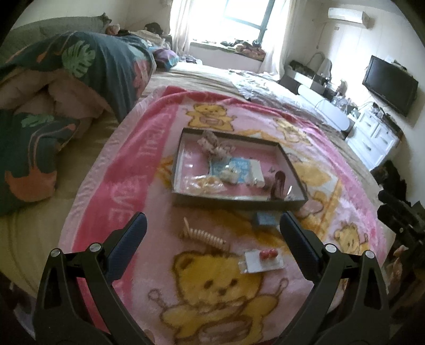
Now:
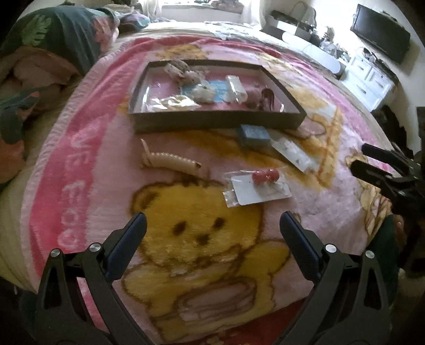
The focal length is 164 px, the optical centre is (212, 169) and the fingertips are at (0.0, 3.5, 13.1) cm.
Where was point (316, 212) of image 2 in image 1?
[300, 277]
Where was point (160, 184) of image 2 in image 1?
[195, 252]
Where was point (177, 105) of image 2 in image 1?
[209, 185]
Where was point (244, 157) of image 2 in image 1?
[255, 237]
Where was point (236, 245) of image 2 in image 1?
[243, 296]
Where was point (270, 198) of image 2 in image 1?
[269, 268]
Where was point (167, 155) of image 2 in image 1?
[202, 233]
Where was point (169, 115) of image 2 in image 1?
[204, 198]
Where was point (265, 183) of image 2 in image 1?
[267, 259]
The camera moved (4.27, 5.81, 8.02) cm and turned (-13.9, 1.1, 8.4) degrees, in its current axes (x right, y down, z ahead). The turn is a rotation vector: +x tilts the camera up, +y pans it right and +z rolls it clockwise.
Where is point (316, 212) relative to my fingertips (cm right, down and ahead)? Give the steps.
Match in image 1: (300, 277)
Lens distortion: too large to triangulate
Depth by eye ≈ 18.0 cm
Right of the camera ≈ 13.9 cm
Down from the camera ≈ 5.7 cm
Offset = (right, down, depth) − fingertips = (13.9, 5.7, 18.0) − (0.0, 3.5, 13.1) = (13.9, 2.2, 4.9) cm
Between the fingers? no
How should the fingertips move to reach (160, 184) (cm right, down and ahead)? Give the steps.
Match in image 1: (195, 252)
Lens distortion: small
Without the rotation = (195, 252) rotated by (13.9, -1.1, -8.4) degrees = (202, 209)
Parallax in x = 202 − 160 = 42 px
Pixels from centre = 202 − 212 = -10 px
Depth = (focal length × move right − pixels from centre × move ahead) / parallax = (164 × 4.27 − (-10) × 8.02) / 42 = (700.28 − (-80.2)) / 42 = 780.48 / 42 = 18.6 cm
Right of the camera ≈ -6.1 cm
Down from the camera ≈ 1.8 cm
Offset = (right, down, depth) − fingertips = (-6.1, 1.8, 18.6) − (0.0, 3.5, 13.1) = (-6.1, -1.7, 5.5) cm
Between the fingers? no
